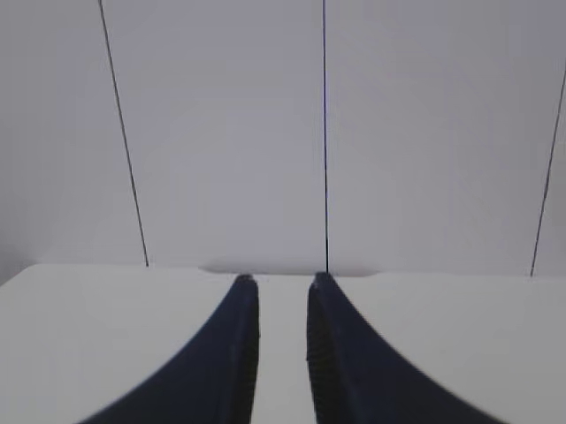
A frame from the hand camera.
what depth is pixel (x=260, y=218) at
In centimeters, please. 87.8
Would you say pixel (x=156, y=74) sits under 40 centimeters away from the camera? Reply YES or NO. NO
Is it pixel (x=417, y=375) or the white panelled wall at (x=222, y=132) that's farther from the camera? white panelled wall at (x=222, y=132)
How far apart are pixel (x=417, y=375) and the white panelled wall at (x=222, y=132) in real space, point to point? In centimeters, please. 77.1
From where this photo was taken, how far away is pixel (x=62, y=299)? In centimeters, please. 85.3
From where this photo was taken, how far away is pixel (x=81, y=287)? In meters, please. 0.886
